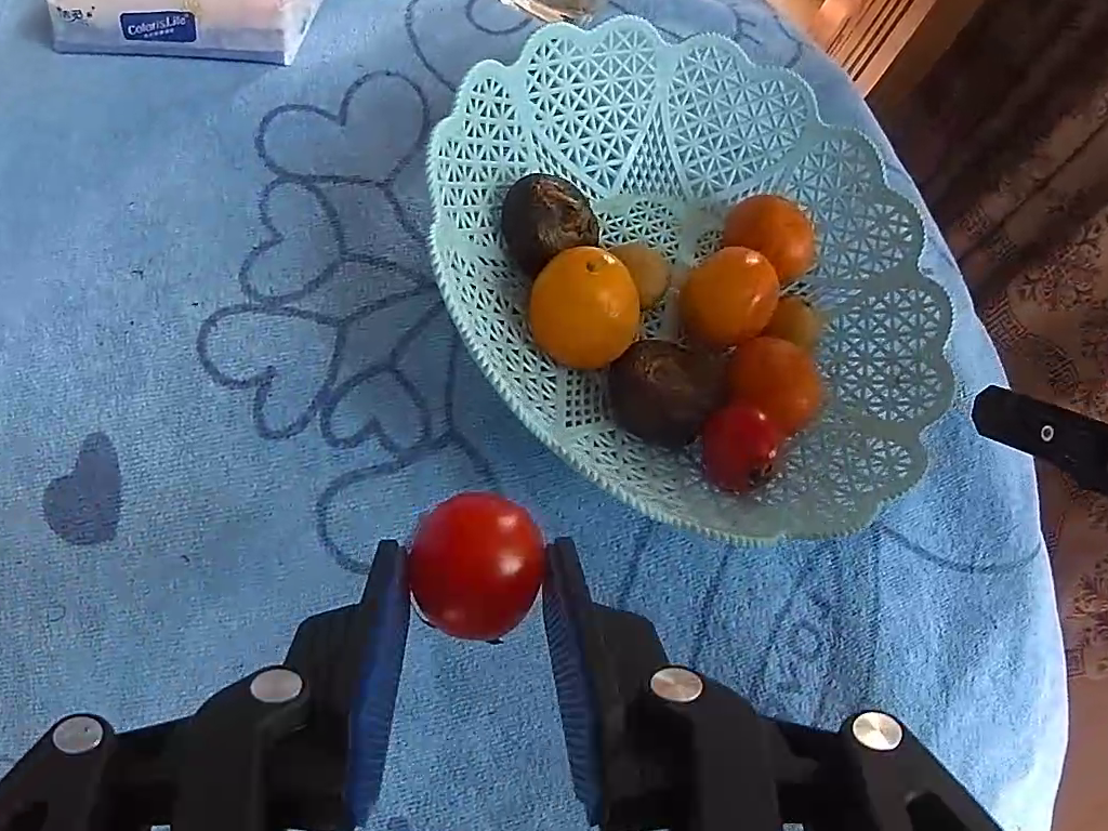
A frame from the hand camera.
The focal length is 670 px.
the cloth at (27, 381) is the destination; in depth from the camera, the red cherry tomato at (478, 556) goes farther
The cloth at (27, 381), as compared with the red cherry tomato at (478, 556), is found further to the left in the image.
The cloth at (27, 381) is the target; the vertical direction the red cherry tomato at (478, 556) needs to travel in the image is up.
